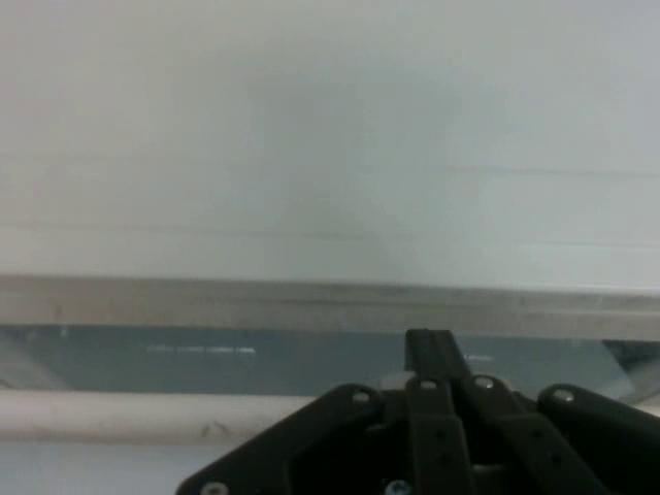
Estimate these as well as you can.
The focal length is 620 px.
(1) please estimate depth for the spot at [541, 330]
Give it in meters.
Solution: Around 0.278 meters.
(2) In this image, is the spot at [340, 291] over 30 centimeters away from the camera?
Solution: No
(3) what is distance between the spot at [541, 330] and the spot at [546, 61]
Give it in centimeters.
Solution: I'd say 13.4 centimeters.
